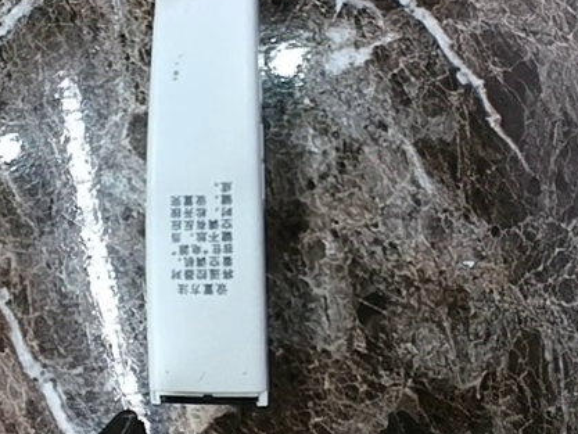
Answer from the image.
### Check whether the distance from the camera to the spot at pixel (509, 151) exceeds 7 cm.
yes

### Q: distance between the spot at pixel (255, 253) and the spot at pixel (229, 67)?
approx. 4.7 cm

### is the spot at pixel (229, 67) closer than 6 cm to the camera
no

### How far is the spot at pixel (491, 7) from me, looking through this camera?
approx. 14.8 cm

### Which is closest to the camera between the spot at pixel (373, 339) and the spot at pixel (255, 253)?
the spot at pixel (255, 253)

